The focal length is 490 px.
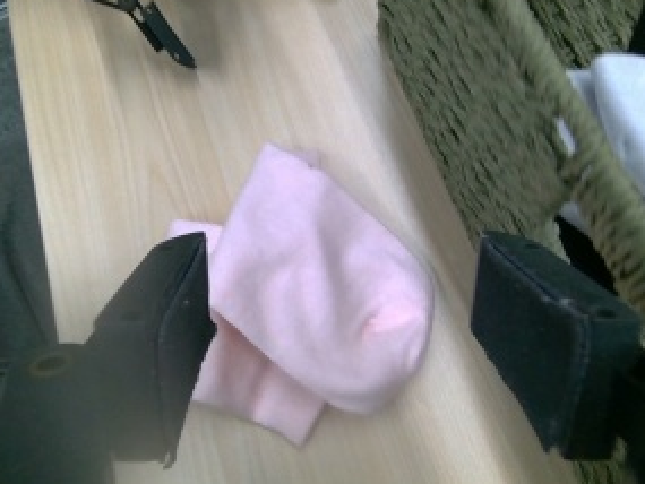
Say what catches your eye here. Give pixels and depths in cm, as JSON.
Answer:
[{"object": "pink sock", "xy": [306, 283], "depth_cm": 20.8}]

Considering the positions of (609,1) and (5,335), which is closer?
(609,1)

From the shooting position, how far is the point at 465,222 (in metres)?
0.229

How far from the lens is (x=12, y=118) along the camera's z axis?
3.792ft

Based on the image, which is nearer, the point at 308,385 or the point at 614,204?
the point at 614,204

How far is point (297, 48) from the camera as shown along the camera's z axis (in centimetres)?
27.7

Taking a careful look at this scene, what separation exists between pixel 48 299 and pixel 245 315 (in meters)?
0.217

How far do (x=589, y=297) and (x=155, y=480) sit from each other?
216mm

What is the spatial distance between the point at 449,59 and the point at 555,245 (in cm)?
7.7

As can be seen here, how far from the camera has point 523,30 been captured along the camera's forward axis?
0.127 metres

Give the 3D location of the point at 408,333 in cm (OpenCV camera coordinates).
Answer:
(3.6, 3.9, 21.0)

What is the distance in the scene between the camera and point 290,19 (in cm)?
28.3

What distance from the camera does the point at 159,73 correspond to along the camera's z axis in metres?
0.286

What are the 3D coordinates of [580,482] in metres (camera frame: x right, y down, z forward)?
(0.102, 0.095, 0.200)

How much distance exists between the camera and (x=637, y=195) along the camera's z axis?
0.368 ft

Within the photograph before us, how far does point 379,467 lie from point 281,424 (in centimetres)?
4.6

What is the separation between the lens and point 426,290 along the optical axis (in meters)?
0.216

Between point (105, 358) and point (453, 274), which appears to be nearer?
point (105, 358)
